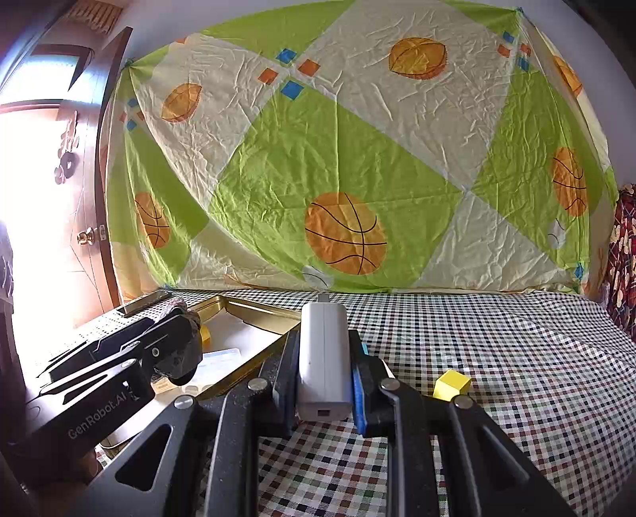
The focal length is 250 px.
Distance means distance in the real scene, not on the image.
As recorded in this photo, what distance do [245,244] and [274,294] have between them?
0.13 meters

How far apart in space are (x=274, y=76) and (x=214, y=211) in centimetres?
33.7

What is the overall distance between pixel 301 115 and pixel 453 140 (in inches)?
11.67

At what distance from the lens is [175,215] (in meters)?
0.53

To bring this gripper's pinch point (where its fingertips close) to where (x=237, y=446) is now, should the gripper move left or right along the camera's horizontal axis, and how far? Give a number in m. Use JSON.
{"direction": "left", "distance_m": 0.022}

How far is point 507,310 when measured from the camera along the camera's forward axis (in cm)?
35.2

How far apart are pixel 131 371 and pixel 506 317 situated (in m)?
0.48

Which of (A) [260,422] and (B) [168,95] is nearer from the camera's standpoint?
(A) [260,422]

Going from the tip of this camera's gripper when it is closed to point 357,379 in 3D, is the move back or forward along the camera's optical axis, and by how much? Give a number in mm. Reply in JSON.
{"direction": "back", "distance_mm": 48}

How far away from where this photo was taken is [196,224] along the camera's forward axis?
1.760ft

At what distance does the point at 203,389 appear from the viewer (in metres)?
0.22

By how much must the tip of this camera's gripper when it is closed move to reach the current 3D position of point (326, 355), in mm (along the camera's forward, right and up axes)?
(-37, 1, 5)

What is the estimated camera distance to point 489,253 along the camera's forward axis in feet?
1.32

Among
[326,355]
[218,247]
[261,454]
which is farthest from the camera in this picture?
[218,247]

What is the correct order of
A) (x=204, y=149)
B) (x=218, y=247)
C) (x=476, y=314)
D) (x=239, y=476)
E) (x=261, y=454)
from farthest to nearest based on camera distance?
(x=218, y=247) > (x=204, y=149) > (x=476, y=314) > (x=261, y=454) > (x=239, y=476)

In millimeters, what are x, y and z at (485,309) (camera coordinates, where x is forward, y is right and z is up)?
(373, 303, -65)

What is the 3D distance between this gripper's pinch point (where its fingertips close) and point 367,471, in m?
0.12

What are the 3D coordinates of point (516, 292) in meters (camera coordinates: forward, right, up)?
(0.403, 0.425, -0.039)

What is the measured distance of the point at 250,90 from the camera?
1.326ft

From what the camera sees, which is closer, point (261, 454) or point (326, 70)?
point (261, 454)

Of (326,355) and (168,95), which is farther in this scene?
(168,95)

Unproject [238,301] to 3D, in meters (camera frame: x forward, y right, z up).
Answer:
(0.391, -0.138, -0.046)

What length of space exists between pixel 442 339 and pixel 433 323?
0.159 feet

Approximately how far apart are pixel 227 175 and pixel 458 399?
535mm

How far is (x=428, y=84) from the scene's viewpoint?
33.6 cm

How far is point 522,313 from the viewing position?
0.33 m

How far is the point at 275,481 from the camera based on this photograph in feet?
0.44
